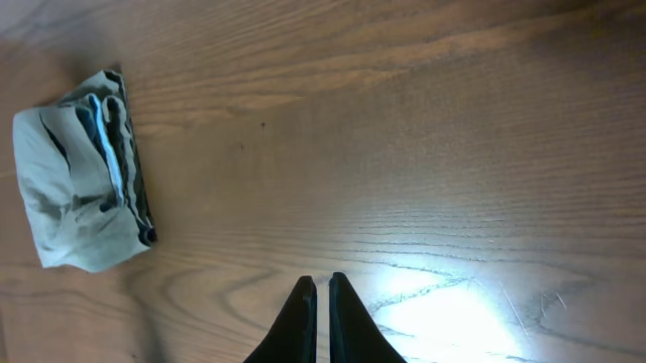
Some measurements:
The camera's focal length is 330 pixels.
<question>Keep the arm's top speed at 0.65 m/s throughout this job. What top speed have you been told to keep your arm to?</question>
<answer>My arm's top speed is set to 0.65 m/s.</answer>
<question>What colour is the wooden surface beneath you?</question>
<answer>The wooden surface is brown.</answer>
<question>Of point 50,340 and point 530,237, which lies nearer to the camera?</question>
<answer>point 530,237</answer>
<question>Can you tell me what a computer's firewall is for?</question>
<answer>Blocking unwanted network traffic</answer>
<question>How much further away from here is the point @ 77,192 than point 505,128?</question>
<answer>around 24.4 cm</answer>
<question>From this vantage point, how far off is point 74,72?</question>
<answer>around 52.5 cm</answer>
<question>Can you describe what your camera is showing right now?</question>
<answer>A folded piece of grey and dark cloth lies at the left of a wooden surface, with dark gripper tips at the bottom edge and a bright reflection near the lower right.</answer>
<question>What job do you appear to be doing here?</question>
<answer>Probably handling or folding cloth</answer>
